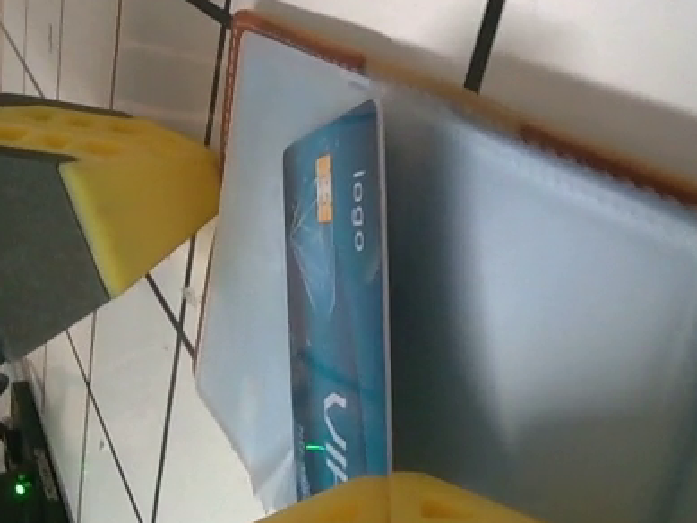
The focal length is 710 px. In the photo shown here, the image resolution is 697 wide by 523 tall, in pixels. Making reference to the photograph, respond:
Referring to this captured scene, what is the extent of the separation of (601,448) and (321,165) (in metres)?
0.06

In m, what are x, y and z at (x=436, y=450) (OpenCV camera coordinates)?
(0.014, 0.030, 0.112)

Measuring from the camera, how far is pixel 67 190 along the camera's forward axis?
16.0 cm

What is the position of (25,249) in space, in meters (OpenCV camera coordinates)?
(-0.075, -0.003, 0.167)

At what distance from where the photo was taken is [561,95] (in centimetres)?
9.5

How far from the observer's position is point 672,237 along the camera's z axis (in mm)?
73

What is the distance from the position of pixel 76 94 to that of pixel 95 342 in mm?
117

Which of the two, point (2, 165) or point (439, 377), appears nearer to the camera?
point (439, 377)

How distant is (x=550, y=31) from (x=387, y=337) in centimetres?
4.9

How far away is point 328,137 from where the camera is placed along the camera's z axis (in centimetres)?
11.6

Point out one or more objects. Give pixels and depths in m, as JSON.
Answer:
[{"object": "pocket", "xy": [332, 300], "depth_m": 0.115}]

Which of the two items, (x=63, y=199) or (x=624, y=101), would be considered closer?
(x=624, y=101)

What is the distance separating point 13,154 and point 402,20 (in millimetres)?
93

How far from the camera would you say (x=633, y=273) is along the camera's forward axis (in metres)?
0.08

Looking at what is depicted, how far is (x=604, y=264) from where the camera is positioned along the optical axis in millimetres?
82

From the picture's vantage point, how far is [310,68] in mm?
136

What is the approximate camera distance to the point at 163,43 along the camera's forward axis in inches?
9.01

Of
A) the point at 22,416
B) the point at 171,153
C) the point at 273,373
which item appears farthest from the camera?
the point at 22,416
